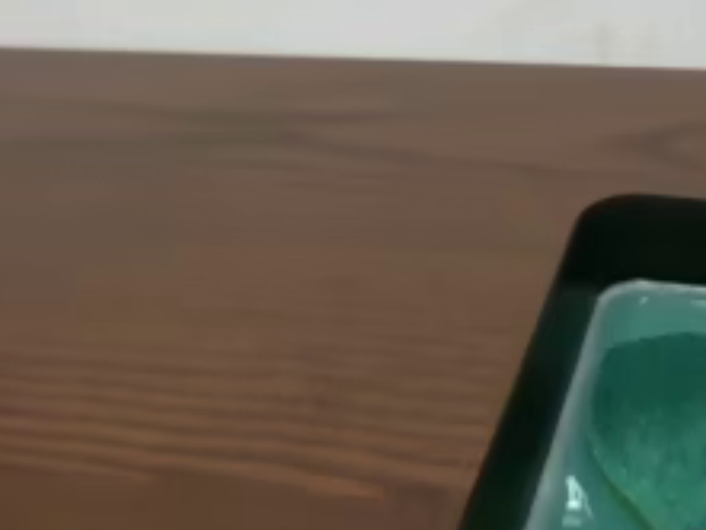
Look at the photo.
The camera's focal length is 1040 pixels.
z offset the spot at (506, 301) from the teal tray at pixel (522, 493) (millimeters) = 96
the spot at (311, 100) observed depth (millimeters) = 598
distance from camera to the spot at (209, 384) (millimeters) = 396
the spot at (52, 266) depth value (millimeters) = 481
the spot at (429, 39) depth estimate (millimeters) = 614
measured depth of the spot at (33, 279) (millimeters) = 475
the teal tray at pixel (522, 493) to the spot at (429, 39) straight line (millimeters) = 360
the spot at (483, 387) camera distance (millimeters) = 370
